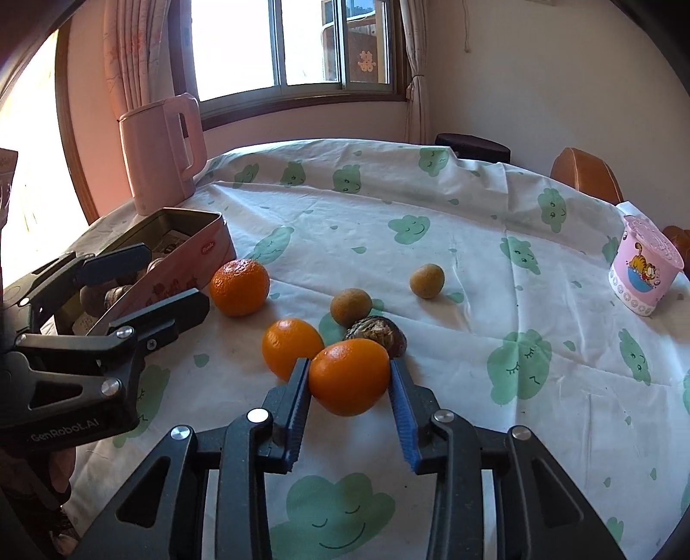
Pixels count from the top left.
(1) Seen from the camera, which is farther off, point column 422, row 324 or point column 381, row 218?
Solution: point column 381, row 218
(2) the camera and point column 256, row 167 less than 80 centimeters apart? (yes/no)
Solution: yes
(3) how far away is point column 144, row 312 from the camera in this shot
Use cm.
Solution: around 8.8 centimeters
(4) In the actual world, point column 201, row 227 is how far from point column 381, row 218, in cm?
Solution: around 20.6 centimeters
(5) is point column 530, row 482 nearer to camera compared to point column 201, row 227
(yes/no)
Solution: yes
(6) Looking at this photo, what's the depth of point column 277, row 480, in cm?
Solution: around 10.7 centimeters
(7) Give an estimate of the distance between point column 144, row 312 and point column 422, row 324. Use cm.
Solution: around 16.5 centimeters
